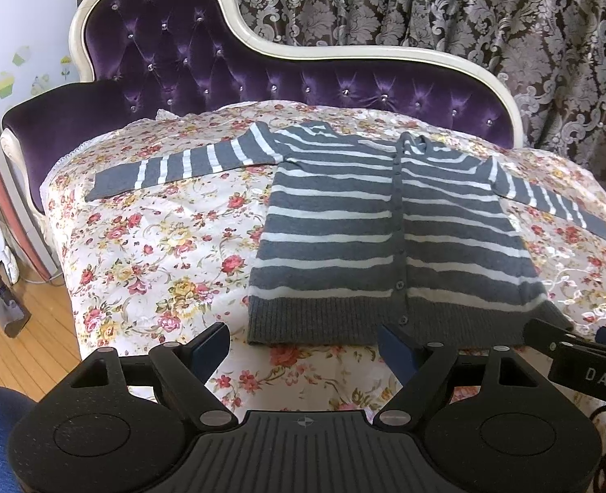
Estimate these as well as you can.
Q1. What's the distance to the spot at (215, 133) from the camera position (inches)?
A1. 21.7

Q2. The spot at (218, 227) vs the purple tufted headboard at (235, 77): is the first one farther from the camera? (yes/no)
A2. no

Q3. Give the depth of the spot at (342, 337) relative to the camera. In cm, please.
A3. 21.9

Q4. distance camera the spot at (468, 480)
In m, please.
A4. 0.036

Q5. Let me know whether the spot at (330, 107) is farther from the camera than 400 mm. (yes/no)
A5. yes

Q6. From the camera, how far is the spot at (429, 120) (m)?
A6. 0.661

